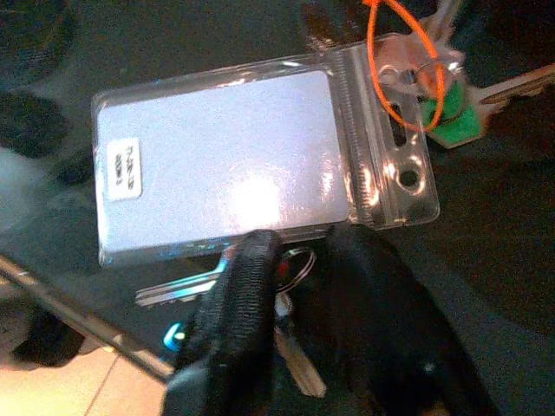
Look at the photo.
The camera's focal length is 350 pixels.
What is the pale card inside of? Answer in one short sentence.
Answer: The pale card is inside a clear plastic sleeve.
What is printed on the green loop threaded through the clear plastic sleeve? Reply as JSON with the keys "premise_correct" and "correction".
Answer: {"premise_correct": false, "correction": "The loop through the clear plastic sleeve is orange, not green."}
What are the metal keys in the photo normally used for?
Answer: Opening locks
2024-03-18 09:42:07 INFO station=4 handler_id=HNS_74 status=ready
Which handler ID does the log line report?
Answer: HNS_74
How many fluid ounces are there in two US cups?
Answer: 16 fluid ounces
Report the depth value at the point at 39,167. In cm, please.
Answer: 13.8
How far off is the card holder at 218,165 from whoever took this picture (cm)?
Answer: 11.0
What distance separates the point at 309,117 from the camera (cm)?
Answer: 10.9
